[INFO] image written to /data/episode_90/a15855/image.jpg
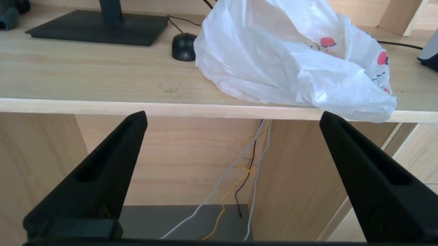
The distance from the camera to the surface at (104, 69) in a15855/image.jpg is 317 mm.
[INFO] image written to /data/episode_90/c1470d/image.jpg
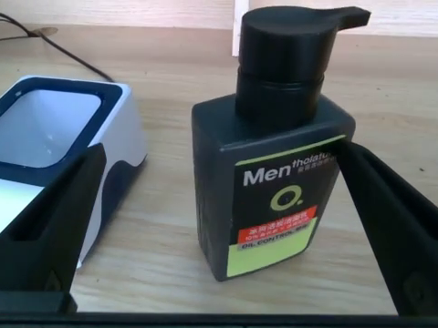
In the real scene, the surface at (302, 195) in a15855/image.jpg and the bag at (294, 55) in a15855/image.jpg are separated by 466 mm, point to point.
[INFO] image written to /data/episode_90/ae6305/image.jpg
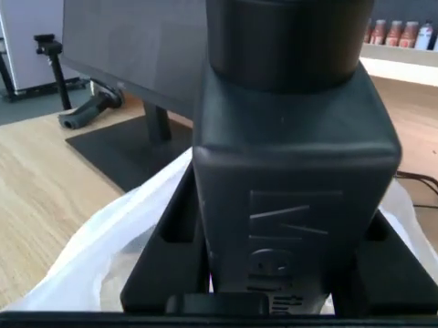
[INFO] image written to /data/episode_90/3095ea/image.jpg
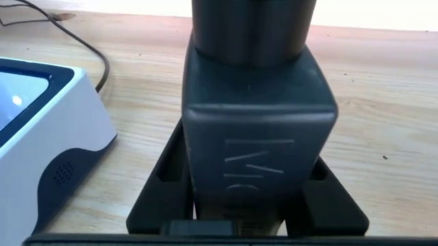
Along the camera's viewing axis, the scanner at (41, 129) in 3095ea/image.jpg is 120 mm out.
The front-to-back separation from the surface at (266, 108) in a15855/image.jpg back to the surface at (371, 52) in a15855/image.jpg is 72 mm.
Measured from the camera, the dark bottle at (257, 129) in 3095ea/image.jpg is 55 mm away.
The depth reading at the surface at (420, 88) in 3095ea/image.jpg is 237 mm.
